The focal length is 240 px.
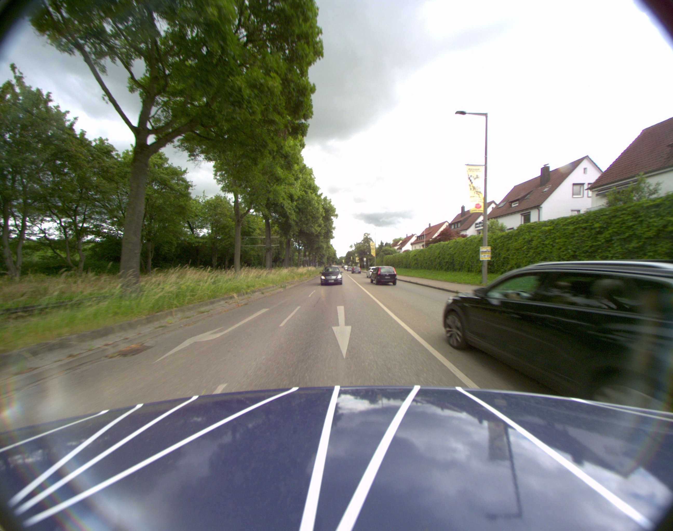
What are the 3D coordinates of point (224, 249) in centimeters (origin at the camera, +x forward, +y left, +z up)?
(3839, 1835, 298)

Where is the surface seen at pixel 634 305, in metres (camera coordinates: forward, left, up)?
(1.81, -2.27, -0.28)

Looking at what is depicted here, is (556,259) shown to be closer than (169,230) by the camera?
Yes

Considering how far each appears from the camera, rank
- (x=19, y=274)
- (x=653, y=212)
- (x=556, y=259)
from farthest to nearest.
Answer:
(x=19, y=274)
(x=556, y=259)
(x=653, y=212)

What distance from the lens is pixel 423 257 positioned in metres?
31.0

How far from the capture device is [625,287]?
2.04 metres

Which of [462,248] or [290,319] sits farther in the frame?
[462,248]

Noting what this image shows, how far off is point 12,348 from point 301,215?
19.2m

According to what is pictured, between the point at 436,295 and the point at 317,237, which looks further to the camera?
the point at 317,237

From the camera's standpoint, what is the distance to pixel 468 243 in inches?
816

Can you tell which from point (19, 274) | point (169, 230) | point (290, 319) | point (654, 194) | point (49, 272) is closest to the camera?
point (290, 319)

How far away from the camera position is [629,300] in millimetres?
1880

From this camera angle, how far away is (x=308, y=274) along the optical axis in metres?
29.6

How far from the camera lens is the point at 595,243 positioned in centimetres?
1029

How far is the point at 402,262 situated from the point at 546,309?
134ft

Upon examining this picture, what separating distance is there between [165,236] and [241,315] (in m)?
23.9

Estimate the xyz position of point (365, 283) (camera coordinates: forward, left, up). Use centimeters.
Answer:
(2185, -256, -138)

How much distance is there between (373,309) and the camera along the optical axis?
8.69 meters

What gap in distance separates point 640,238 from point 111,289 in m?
29.3

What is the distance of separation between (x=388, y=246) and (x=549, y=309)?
215 ft

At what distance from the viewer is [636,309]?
5.69ft

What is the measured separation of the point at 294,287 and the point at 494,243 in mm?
15411

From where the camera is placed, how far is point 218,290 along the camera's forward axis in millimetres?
10501
